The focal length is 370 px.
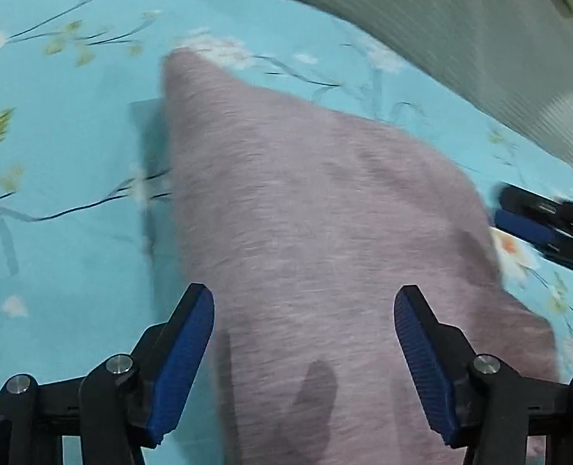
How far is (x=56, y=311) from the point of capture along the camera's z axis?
158 mm

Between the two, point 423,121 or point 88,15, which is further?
point 423,121

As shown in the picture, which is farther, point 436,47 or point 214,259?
point 436,47

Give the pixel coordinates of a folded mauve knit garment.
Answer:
(313, 260)

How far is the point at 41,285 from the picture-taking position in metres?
0.160

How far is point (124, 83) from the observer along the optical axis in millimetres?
255

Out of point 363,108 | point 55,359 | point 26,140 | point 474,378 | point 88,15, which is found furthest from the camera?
point 363,108

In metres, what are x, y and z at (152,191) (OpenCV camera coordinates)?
(-0.085, -0.024, 0.224)

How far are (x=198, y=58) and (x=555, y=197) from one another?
0.600m

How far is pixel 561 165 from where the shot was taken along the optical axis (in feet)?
2.092

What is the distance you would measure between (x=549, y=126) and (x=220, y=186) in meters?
0.722

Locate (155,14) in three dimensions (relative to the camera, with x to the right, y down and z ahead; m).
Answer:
(-0.134, -0.213, 0.308)

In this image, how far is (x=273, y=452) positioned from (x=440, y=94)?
510 mm

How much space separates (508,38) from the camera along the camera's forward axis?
0.454 metres

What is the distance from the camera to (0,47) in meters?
0.212

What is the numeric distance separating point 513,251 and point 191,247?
373 mm

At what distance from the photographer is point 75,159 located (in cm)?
20.7

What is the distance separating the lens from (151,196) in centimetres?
22.2
